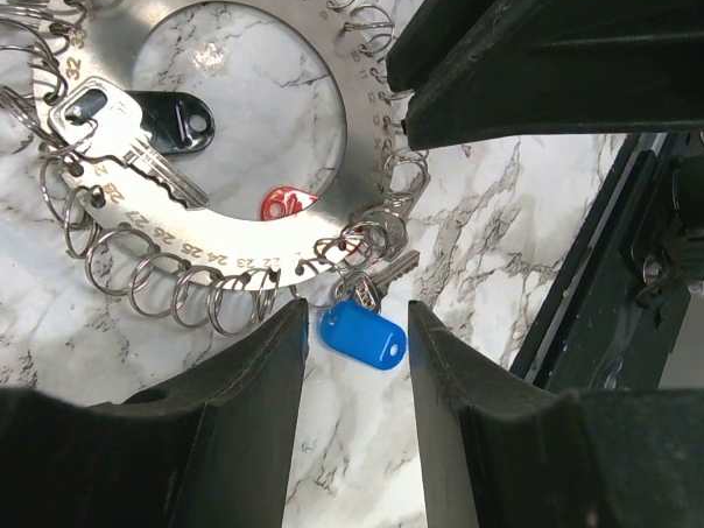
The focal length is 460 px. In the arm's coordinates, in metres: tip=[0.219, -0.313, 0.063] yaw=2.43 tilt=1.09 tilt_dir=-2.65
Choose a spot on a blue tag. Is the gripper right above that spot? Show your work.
Blue tag: at (353, 330)
Where the gripper would land: (292, 309)
Offset right in the image ≈ 0.026 m
Offset up in the image ≈ -0.009 m
Image right, in the arm's axes = (cos(yaw), sin(yaw)) = (cos(2.43), sin(2.43)) = (-0.757, 0.653)
Image up, in the arm's axes = (-sin(yaw), cos(yaw)) = (-0.653, -0.757)
Move = offset right · image right + offset up · image up = 0.026 · (-0.757, 0.653) + (-0.009) · (-0.653, -0.757) = (-0.014, 0.024) m
Target = tip + move = (0.219, -0.313) + (-0.014, 0.024) = (0.205, -0.289) m
Distance to move = √((-0.014)² + 0.024²) = 0.028 m
Lined up (within 0.02 m)? 0.028 ≥ 0.02, so no
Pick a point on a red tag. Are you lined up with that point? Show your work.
Red tag: at (286, 201)
Where the gripper would land: (292, 309)
Offset right in the image ≈ -0.006 m
Offset up in the image ≈ 0.045 m
Image right, in the arm's axes = (cos(yaw), sin(yaw)) = (cos(2.43), sin(2.43)) = (-0.757, 0.653)
Image up, in the arm's axes = (-sin(yaw), cos(yaw)) = (-0.653, -0.757)
Move = offset right · image right + offset up · image up = -0.006 · (-0.757, 0.653) + 0.045 · (-0.653, -0.757) = (-0.025, -0.038) m
Target = tip + move = (0.219, -0.313) + (-0.025, -0.038) = (0.194, -0.351) m
Distance to move = √((-0.025)² + (-0.038)²) = 0.045 m
Lined up (within 0.02 m)? 0.045 ≥ 0.02, so no
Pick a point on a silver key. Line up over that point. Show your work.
Silver key: at (120, 140)
Where the gripper would land: (292, 309)
Offset right in the image ≈ -0.067 m
Offset up in the image ≈ 0.058 m
Image right, in the arm's axes = (cos(yaw), sin(yaw)) = (cos(2.43), sin(2.43)) = (-0.757, 0.653)
Image up, in the arm's axes = (-sin(yaw), cos(yaw)) = (-0.653, -0.757)
Move = offset right · image right + offset up · image up = -0.067 · (-0.757, 0.653) + 0.058 · (-0.653, -0.757) = (0.013, -0.088) m
Target = tip + move = (0.219, -0.313) + (0.013, -0.088) = (0.232, -0.401) m
Distance to move = √(0.013² + (-0.088)²) = 0.089 m
Lined up before moving (within 0.02 m)? 0.089 ≥ 0.02, so no
